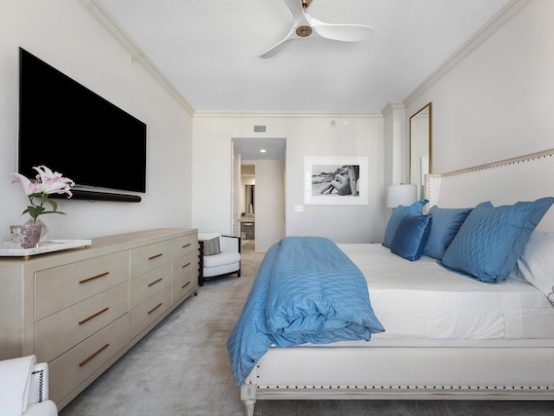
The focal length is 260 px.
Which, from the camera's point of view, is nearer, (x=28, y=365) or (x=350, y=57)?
(x=28, y=365)

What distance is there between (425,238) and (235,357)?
5.59 ft

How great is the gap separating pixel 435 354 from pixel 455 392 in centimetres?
20

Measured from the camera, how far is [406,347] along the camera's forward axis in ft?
4.36

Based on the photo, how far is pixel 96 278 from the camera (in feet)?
5.05

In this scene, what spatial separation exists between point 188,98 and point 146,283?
9.82 feet

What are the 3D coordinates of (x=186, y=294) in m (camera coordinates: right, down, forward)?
(-0.97, 0.93, 2.86)

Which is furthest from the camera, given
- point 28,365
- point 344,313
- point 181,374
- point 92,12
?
point 92,12

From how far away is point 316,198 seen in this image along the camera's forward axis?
4562 millimetres

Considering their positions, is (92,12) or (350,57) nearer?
(92,12)

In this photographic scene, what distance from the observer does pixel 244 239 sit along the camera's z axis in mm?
8944

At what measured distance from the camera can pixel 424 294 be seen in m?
1.35

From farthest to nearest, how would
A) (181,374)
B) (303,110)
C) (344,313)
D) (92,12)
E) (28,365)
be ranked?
(303,110) > (92,12) > (181,374) > (344,313) > (28,365)

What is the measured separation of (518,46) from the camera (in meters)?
2.00

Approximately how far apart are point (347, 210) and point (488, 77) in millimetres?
2618

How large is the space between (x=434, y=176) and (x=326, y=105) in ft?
6.52

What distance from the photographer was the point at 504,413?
134 cm

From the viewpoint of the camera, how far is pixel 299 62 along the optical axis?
2.93 metres

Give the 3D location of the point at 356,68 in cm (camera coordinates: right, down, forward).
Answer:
(93, -161, 304)

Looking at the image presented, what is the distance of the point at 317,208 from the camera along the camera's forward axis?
4.58m

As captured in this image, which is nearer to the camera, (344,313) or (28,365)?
(28,365)

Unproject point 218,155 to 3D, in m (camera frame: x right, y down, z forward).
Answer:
(-1.00, -0.91, 4.61)

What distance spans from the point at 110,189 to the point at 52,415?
6.31 ft
